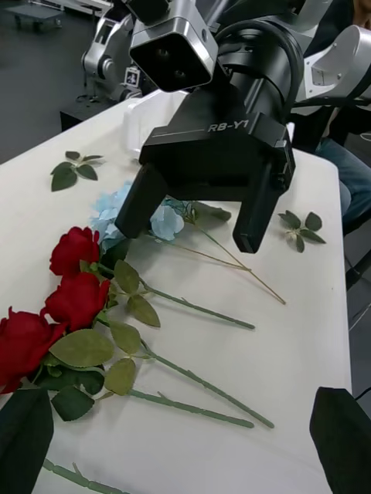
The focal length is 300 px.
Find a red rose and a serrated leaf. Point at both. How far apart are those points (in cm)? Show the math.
Red rose: pixel (67, 256), depth ~ 40.4 cm
Serrated leaf: pixel (83, 347), depth ~ 34.7 cm
Offset in the image plane ~ 11.0 cm
Depth offset = 40.4 - 34.7 = 5.7 cm
Straight-line distance = sqrt(offset in the image plane**2 + depth offset**2) = sqrt(11.0**2 + 5.7**2) = 12.4 cm
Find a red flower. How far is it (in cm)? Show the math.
Pixel: (79, 301)
Edge pixels: (63, 322), (93, 274)
Apparent span = sqrt((93 - 63)**2 + (322 - 274)**2) = 57 px
Physical span ~ 6.8 cm
Depth = focal length * physical span / apparent span = 300 * 6.8 / 57 = 35.8 cm
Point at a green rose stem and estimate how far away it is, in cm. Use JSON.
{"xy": [76, 477], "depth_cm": 27.9}
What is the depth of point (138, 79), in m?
1.80
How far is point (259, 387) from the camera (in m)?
0.38
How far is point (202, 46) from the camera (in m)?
0.19
